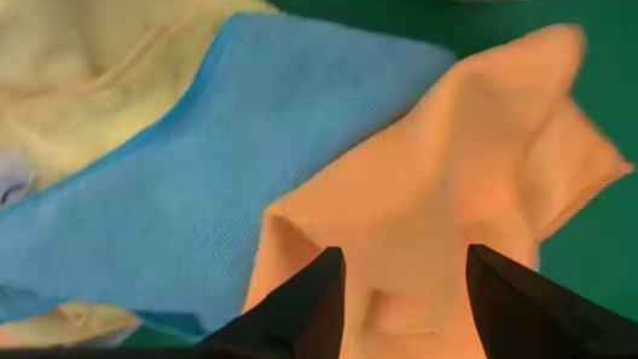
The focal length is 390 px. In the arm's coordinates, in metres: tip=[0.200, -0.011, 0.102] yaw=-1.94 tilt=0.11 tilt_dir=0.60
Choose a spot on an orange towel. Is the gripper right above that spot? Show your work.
Orange towel: pixel (464, 192)
Spot straight below the gripper: (403, 231)
Offset right in the picture ≈ 0.023 m
Offset up in the picture ≈ 0.009 m
Picture right, in the arm's axes = (cos(yaw), sin(yaw)) = (cos(-1.94), sin(-1.94)) = (-0.361, -0.933)
Picture up, in the arm's axes = (-sin(yaw), cos(yaw)) = (0.933, -0.361)
Move = offset right × picture right + offset up × picture up = 0.023 × (-0.361, -0.933) + 0.009 × (0.933, -0.361) = (0.000, -0.025) m
New position = tip + move = (0.200, -0.011) + (0.000, -0.025) = (0.200, -0.036) m
Distance to move = √(0.000² + (-0.025)²) = 0.025 m
Lined up (within 0.02 m)? 0.025 ≥ 0.02, so no
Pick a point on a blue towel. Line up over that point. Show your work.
Blue towel: pixel (199, 168)
Spot straight below the gripper: (403, 231)
Offset right in the picture ≈ -0.075 m
Offset up in the picture ≈ 0.020 m
Picture right, in the arm's axes = (cos(yaw), sin(yaw)) = (cos(-1.94), sin(-1.94)) = (-0.361, -0.933)
Picture up, in the arm's axes = (-sin(yaw), cos(yaw)) = (0.933, -0.361)
Move = offset right × picture right + offset up × picture up = -0.075 × (-0.361, -0.933) + 0.020 × (0.933, -0.361) = (0.046, 0.063) m
New position = tip + move = (0.200, -0.011) + (0.046, 0.063) = (0.246, 0.052) m
Distance to move = √(0.046² + 0.063²) = 0.078 m
Lined up to begin with (within 0.02 m)? 0.078 ≥ 0.02, so no
